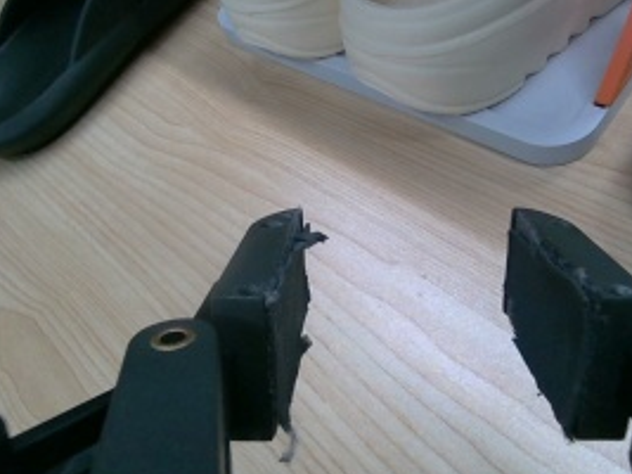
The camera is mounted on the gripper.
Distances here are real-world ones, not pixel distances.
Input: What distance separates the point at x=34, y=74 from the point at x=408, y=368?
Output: Somewhere around 296 mm.
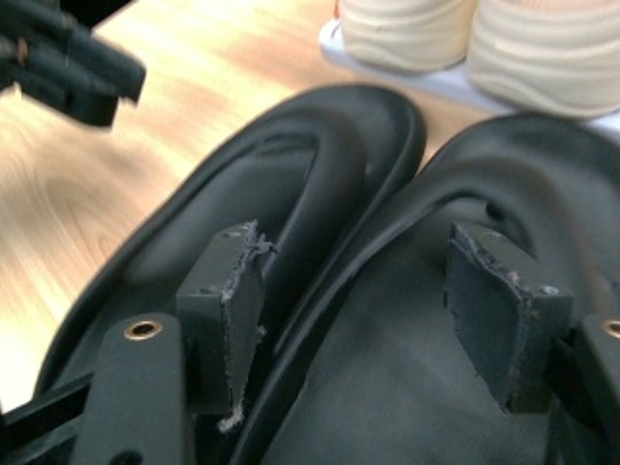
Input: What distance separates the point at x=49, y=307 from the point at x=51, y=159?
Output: Somewhere around 137 mm.
